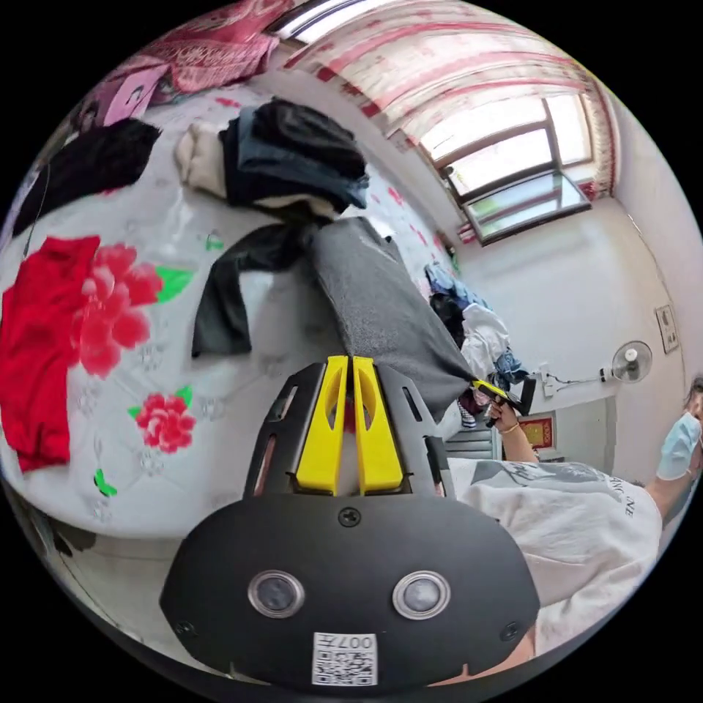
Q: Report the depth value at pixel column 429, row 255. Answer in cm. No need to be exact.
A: Depth: 147 centimetres.
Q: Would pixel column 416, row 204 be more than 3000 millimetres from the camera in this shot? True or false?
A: false
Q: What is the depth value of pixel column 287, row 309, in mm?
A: About 415 millimetres.
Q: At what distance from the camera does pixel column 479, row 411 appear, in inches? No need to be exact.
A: I'd estimate 43 inches.
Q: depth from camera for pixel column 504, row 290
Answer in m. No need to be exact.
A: Looks like 1.95 metres.
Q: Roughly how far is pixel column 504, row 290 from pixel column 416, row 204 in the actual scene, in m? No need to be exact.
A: About 1.39 metres, straight-line.
